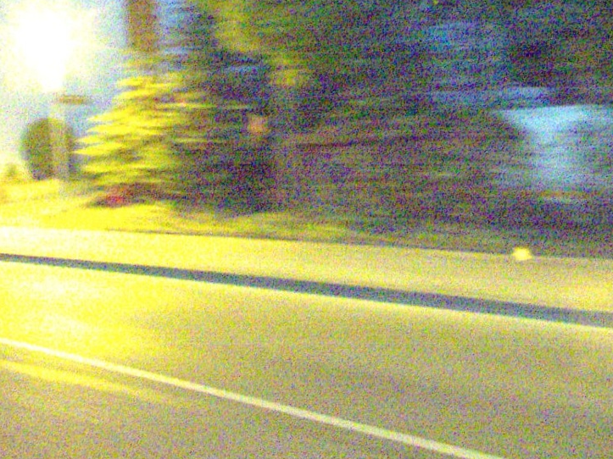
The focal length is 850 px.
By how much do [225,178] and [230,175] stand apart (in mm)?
110

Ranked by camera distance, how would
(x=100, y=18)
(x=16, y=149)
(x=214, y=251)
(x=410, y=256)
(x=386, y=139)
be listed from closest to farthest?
1. (x=410, y=256)
2. (x=386, y=139)
3. (x=214, y=251)
4. (x=16, y=149)
5. (x=100, y=18)

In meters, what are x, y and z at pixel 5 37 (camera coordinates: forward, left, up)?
(24.68, 8.82, 5.48)

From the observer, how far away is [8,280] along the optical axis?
1215 centimetres

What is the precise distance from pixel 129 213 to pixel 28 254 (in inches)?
129

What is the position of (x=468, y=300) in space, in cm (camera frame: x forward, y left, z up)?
(848, -162, -68)

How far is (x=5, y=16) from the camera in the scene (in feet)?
81.0

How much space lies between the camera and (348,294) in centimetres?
953

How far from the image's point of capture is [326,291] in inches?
382

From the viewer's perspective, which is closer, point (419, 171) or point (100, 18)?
point (419, 171)

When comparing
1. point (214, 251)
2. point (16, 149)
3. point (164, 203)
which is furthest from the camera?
point (16, 149)

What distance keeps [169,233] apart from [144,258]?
2.59 m

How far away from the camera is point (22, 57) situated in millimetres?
25076

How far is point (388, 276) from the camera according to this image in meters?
10.2

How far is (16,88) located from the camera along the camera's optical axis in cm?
2502

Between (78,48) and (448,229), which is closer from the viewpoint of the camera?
(448,229)

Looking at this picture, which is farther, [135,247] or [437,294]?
[135,247]

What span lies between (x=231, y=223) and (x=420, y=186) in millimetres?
4055

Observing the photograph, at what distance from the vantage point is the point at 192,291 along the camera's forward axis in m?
10.4

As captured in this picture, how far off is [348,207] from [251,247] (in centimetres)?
285

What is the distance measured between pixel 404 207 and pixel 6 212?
13.6 metres

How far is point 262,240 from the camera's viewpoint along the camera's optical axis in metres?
13.9

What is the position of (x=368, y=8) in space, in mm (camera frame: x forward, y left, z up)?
(13271, -992, 3427)
